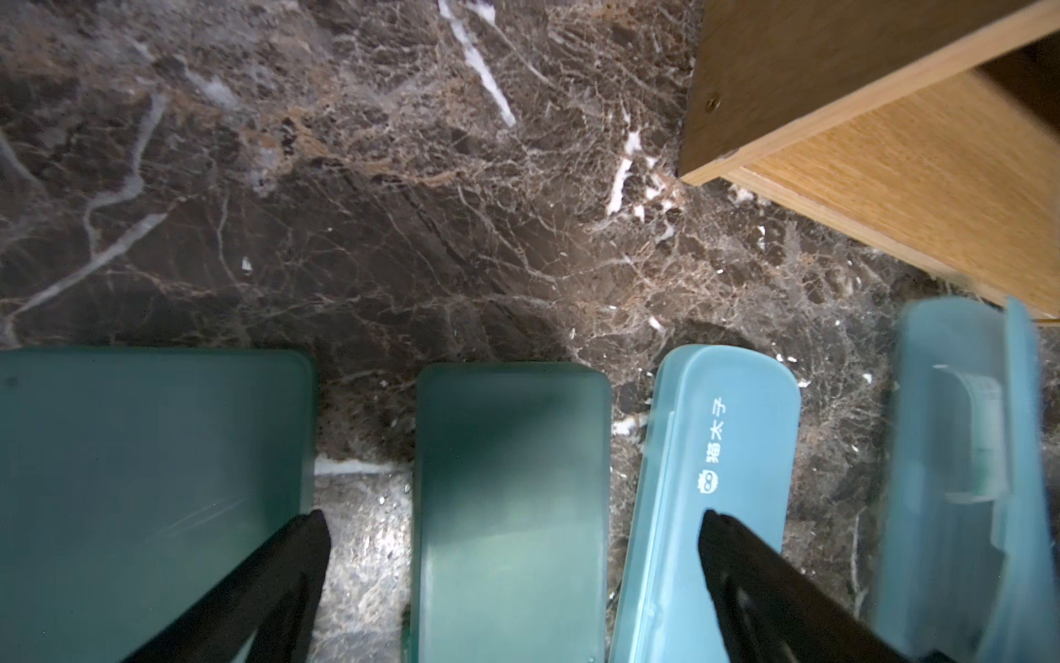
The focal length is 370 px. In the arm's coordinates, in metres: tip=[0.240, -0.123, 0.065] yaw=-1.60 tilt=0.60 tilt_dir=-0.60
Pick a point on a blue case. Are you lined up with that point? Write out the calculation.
Blue case: pixel (726, 399)
Spot straight below the gripper: (493, 490)
Gap right in the picture ~ 0.105 m
Gap up in the picture ~ 0.021 m
Picture right, in the arm's axes = (cos(yaw), sin(yaw)) = (cos(-1.60), sin(-1.60)) = (-0.029, -1.000)
Picture up, in the arm's axes = (-sin(yaw), cos(yaw)) = (1.000, -0.029)
Move = gap right * picture right + gap up * picture up = 0.105 * (-0.029, -1.000) + 0.021 * (1.000, -0.029) = (0.018, -0.106) m
Goal = tip + move = (0.240, -0.123) + (0.018, -0.106) = (0.258, -0.229) m
Length of the move = sqrt(0.018**2 + (-0.106)**2) = 0.108 m
Lined up (within 0.02 m)? 0.108 >= 0.02, so no
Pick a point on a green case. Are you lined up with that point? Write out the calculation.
Green case: pixel (513, 424)
Spot straight below the gripper: (493, 490)
Gap right in the picture ~ 0.006 m
Gap up in the picture ~ 0.020 m
Picture right, in the arm's axes = (cos(yaw), sin(yaw)) = (cos(-1.60), sin(-1.60)) = (-0.029, -1.000)
Picture up, in the arm's axes = (-sin(yaw), cos(yaw)) = (1.000, -0.029)
Move = gap right * picture right + gap up * picture up = 0.006 * (-0.029, -1.000) + 0.020 * (1.000, -0.029) = (0.020, -0.007) m
Goal = tip + move = (0.240, -0.123) + (0.020, -0.007) = (0.260, -0.130) m
Length of the move = sqrt(0.020**2 + (-0.007)**2) = 0.021 m
Lined up (within 0.02 m)? 0.021 >= 0.02, so no
